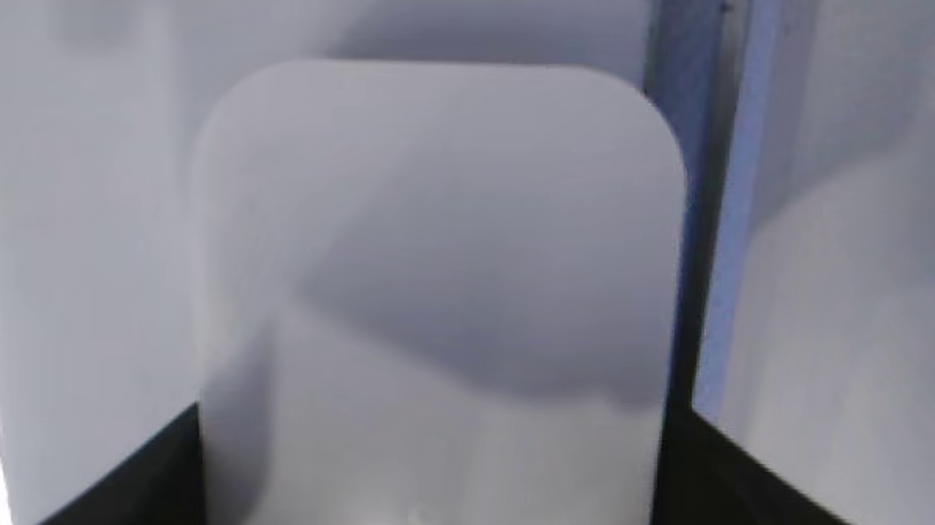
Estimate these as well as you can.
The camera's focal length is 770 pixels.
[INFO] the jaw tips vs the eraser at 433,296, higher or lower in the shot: lower
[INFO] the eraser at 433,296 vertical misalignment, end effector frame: up 31 millimetres
